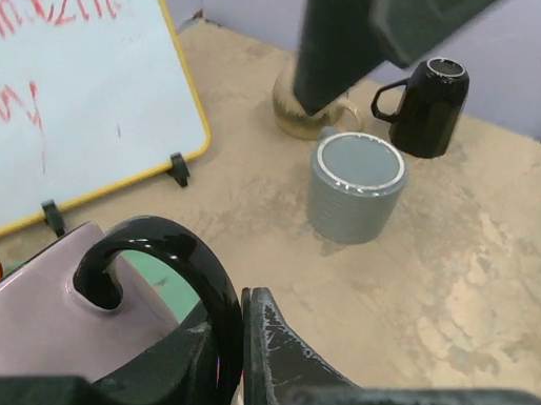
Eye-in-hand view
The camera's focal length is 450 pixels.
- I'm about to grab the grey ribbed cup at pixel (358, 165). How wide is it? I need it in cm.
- I'd put it at 8.9 centimetres.
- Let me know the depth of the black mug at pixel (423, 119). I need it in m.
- The camera is 0.576 metres from the black mug at pixel (423, 119).
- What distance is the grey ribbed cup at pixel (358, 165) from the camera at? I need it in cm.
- Depth: 47.0 centimetres.
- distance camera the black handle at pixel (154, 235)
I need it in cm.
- I'd estimate 11.0 centimetres.
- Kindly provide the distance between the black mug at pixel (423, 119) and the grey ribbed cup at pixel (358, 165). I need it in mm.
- My estimate is 167 millimetres.
